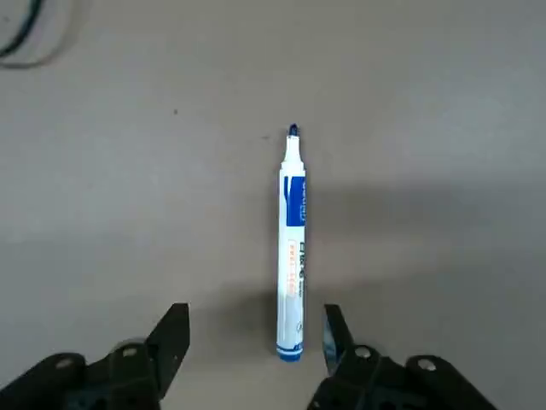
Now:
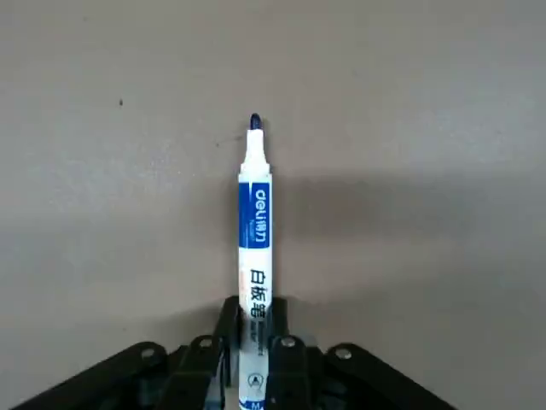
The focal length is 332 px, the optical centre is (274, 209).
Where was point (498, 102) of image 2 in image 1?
[473, 103]
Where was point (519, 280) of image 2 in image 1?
[494, 247]
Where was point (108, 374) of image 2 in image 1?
on the gripper
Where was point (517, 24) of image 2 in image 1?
[487, 40]
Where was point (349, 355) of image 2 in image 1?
on the gripper
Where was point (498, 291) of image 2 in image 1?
[477, 256]
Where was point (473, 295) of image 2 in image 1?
[456, 259]
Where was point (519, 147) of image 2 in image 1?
[491, 139]
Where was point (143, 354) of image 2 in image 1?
on the gripper
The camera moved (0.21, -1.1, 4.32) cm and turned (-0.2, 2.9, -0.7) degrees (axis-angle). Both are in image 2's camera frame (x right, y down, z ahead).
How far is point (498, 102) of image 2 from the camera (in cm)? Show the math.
In image 1: (473, 103)
Lens distortion: small
Corrected for the turn = (473, 103) rotated by (0.2, -2.9, 0.7) degrees = (452, 107)
Disparity in x = 452 - 498 = -46 px
Pixels from centre = 452 - 274 = 178 px
Depth = (focal length * move right - pixels from centre * move ahead) / disparity = (332 * 0.21 - 178 * 4.32) / (-46) = (69.72 - 768.96) / (-46) = -699.24 / (-46) = 15.2 cm
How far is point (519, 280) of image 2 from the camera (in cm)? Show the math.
In image 1: (494, 247)
Lens distortion: small
Corrected for the turn = (494, 247) rotated by (0.2, -2.9, 0.7) degrees = (470, 247)
Disparity in x = 470 - 519 = -49 px
Pixels from centre = 470 - 274 = 196 px
Depth = (focal length * move right - pixels from centre * move ahead) / disparity = (332 * 0.21 - 196 * 4.32) / (-49) = (69.72 - 846.72) / (-49) = -777 / (-49) = 15.9 cm
